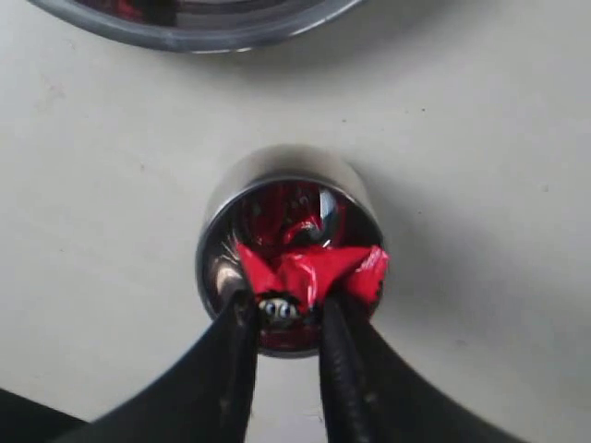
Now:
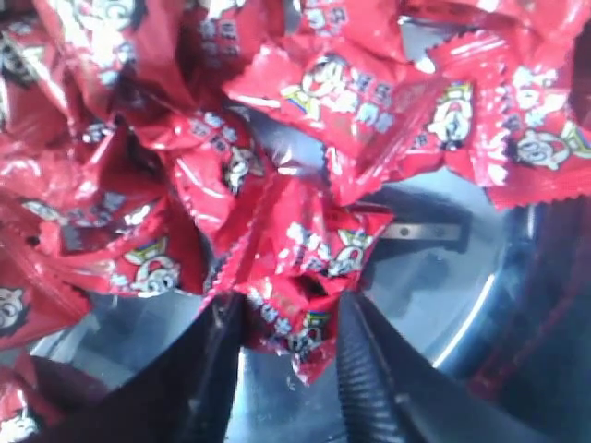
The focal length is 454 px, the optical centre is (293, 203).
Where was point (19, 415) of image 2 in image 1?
out of view
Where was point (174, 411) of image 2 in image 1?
on the gripper
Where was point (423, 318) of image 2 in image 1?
out of view
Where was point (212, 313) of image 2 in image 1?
on the gripper
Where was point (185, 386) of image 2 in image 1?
on the gripper
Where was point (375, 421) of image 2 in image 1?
on the gripper
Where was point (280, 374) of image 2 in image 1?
out of view
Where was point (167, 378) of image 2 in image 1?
on the gripper
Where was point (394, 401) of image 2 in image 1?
on the gripper
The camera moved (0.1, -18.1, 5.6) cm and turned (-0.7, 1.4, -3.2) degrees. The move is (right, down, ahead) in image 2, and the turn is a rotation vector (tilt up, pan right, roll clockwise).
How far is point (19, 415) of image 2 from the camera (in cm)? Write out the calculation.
In image 1: out of view, so can't triangulate
Depth by eye ~ 12.5 cm
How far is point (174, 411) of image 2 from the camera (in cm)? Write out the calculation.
In image 1: it moves with the camera, so can't triangulate
Depth by eye ~ 6.5 cm
